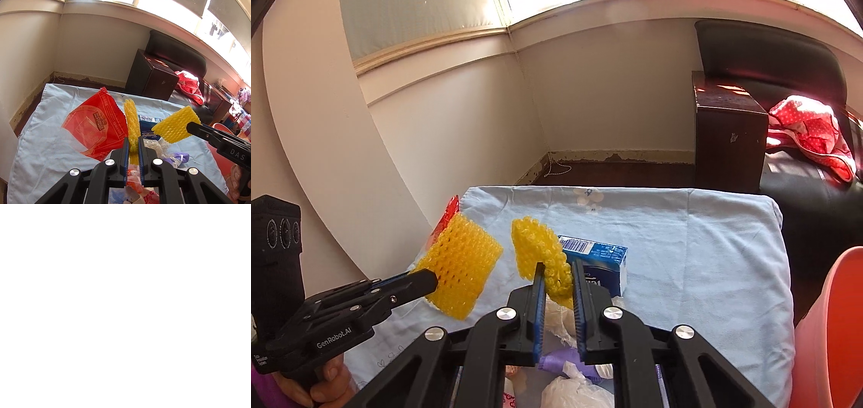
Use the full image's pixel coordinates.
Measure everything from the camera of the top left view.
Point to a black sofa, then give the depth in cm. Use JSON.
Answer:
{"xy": [173, 53], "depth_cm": 105.3}

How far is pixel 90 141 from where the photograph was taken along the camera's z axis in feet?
0.46

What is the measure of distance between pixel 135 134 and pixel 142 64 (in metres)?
0.79

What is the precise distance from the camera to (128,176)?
0.498 feet

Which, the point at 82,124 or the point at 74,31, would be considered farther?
the point at 74,31

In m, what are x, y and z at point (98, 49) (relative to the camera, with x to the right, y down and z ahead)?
(-0.304, -0.582, 1.161)

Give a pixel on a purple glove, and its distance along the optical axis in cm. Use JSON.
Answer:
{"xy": [179, 156], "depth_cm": 21.6}

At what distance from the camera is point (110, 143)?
137 mm

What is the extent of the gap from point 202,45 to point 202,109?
0.90 meters

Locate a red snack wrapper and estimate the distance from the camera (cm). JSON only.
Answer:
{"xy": [95, 126], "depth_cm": 14.2}

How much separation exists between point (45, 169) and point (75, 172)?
14.6cm

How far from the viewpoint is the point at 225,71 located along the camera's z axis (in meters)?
1.32

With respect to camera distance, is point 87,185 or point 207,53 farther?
point 207,53

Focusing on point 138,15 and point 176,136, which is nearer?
point 176,136

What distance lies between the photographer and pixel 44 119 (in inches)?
8.64

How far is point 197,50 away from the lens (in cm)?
116.1

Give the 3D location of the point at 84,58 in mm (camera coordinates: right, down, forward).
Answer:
(-474, -503, 1211)

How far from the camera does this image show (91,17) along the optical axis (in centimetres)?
92.6

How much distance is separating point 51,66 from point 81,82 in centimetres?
43.8

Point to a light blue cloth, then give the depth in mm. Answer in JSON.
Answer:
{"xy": [46, 134], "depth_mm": 197}

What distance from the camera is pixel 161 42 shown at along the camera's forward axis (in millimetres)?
1003
